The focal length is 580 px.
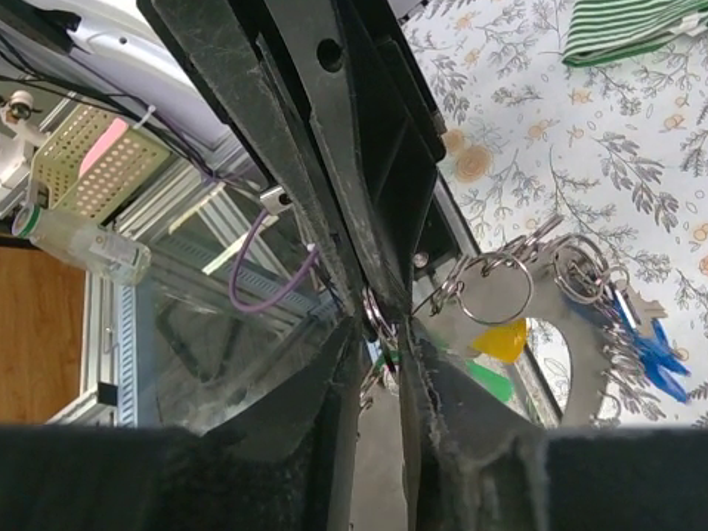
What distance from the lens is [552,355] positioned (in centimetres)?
42.8

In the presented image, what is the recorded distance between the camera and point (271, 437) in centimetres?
7.4

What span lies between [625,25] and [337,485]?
52.0 cm

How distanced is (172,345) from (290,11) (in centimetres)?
62.8

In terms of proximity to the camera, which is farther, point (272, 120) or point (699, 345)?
point (699, 345)

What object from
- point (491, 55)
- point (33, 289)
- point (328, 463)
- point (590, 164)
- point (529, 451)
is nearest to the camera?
point (529, 451)

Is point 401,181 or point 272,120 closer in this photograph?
point 272,120

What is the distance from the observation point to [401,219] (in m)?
0.191

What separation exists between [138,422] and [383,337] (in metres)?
0.637

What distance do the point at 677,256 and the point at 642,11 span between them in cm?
22.5

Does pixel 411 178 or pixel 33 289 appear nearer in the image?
pixel 411 178

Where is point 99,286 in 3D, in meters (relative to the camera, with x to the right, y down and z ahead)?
(-0.390, 0.031, 0.908)

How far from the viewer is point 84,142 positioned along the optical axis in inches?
43.26

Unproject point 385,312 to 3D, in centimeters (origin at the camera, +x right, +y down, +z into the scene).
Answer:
(0.9, 1.3, 16.2)

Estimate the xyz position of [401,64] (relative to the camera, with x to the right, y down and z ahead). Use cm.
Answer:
(1.6, -6.9, 19.7)

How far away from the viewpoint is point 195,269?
0.766 m

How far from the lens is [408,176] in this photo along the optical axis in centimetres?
20.5

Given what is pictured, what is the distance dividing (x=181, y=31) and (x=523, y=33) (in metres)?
0.482

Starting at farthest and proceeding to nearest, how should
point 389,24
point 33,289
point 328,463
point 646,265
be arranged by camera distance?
point 33,289 > point 646,265 > point 389,24 > point 328,463

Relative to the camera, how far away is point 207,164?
0.837m

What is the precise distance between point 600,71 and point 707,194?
156mm

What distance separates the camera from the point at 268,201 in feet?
0.781

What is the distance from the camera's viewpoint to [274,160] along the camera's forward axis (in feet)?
0.568
